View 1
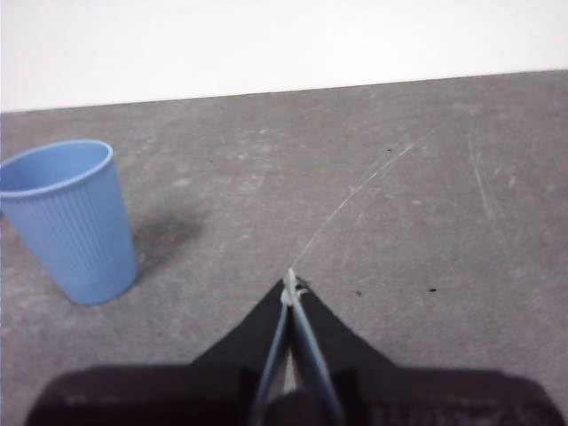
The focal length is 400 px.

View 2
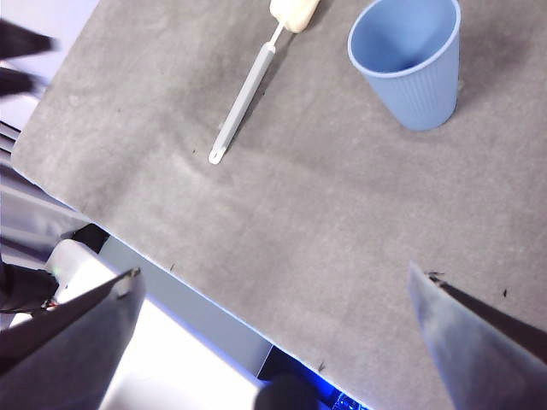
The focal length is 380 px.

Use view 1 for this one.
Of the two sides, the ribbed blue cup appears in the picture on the left.
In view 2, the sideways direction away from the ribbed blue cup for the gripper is left.
